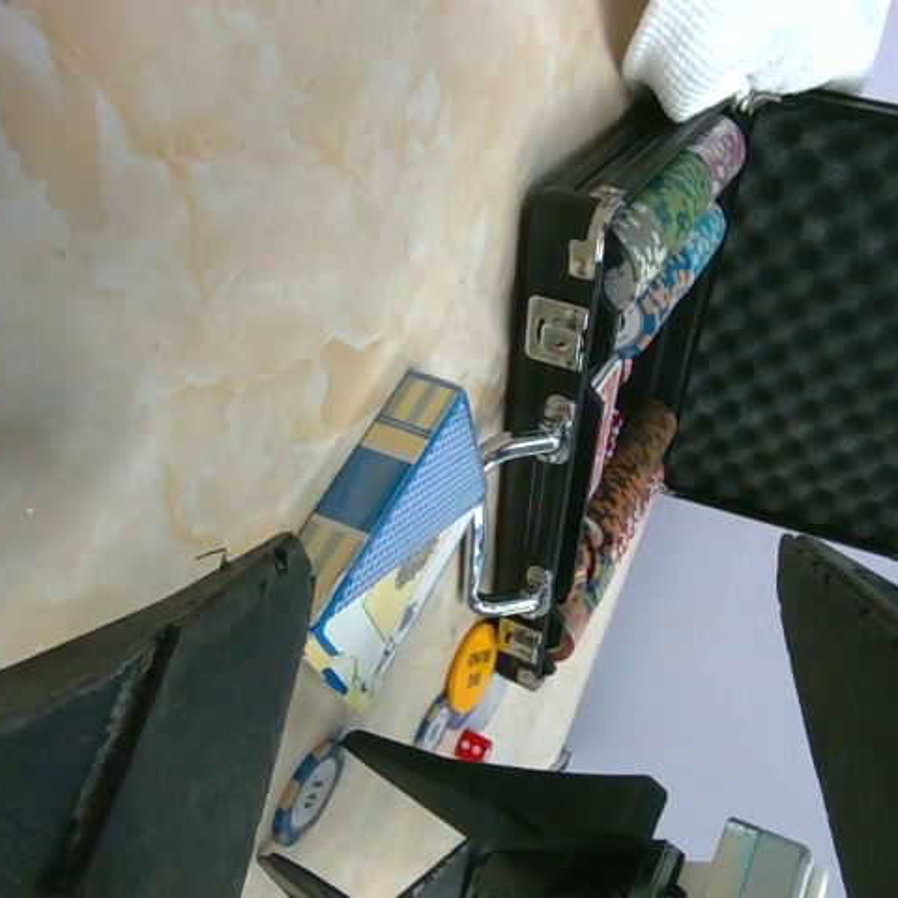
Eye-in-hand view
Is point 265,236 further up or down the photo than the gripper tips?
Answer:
up
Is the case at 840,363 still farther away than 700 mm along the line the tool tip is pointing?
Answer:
nope
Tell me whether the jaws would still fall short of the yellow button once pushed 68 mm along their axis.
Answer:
yep
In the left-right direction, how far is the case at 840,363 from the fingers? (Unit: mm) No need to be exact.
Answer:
193 mm to the right
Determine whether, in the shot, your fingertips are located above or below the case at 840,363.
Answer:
below
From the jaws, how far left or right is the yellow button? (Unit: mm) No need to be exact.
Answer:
38 mm to the left
